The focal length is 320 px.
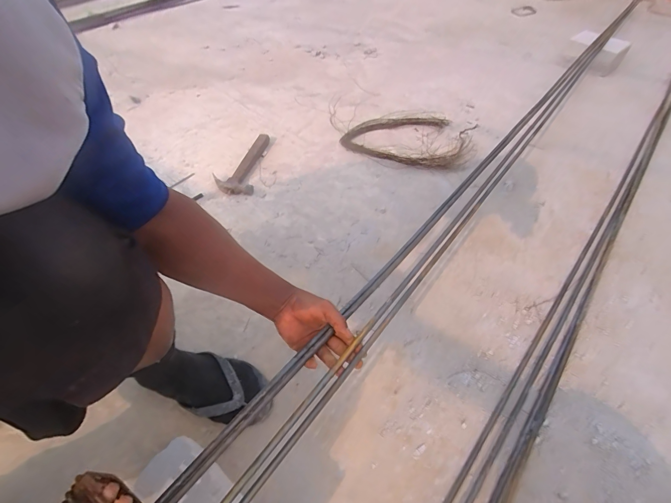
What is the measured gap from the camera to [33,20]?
15.7cm

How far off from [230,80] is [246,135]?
70.2 centimetres

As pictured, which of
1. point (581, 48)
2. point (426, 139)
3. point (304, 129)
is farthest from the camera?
point (581, 48)

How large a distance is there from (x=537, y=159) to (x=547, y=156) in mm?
45

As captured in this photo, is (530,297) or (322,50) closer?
(530,297)

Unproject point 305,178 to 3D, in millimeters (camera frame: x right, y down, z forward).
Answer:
(-93, -225, 978)

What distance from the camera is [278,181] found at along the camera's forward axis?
97.3 cm

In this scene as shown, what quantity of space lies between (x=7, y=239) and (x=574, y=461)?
78.2 centimetres

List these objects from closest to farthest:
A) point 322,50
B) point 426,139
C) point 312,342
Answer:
1. point 312,342
2. point 426,139
3. point 322,50

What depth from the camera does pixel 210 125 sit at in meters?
1.245

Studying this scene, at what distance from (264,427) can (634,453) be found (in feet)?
2.058

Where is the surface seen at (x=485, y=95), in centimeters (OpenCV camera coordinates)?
(56.1, -58.2, 118.7)

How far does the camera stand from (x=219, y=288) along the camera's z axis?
0.436 meters

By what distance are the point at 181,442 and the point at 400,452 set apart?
349mm

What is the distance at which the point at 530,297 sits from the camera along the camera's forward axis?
0.721m

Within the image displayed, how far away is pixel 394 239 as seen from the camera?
2.610 feet

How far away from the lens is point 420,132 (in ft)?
3.632

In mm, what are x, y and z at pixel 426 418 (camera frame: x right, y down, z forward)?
(163, 302, 573)

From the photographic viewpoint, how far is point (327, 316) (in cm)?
47.2

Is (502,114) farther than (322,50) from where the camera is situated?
No

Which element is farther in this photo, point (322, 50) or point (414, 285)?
point (322, 50)

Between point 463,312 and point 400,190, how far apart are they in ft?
1.297

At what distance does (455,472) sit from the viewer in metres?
0.524
